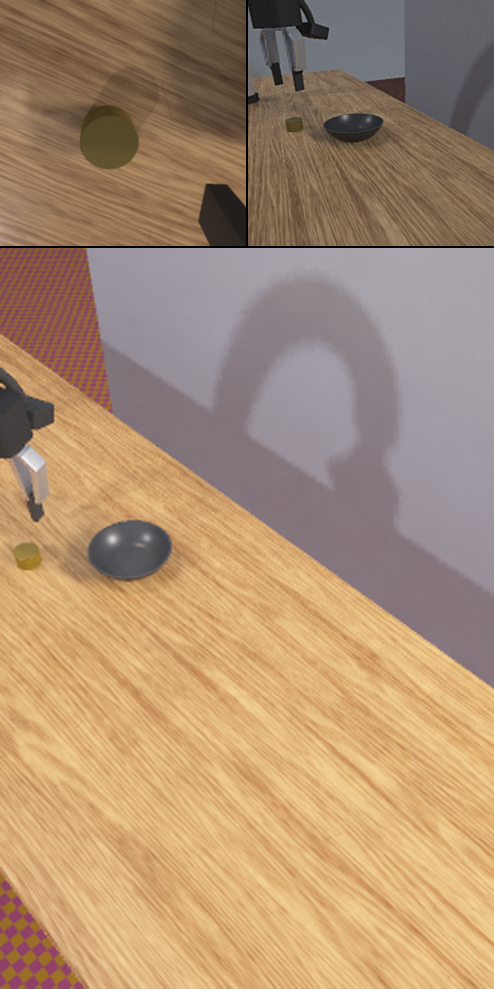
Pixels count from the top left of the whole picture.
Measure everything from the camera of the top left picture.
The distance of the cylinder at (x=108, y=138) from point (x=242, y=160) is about 90 millimeters.
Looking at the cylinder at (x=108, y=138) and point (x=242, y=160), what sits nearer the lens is the cylinder at (x=108, y=138).
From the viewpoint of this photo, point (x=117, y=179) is 194 millimeters away.
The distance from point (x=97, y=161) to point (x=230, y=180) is 91 millimeters.
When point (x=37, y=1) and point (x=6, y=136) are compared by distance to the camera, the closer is point (x=37, y=1).
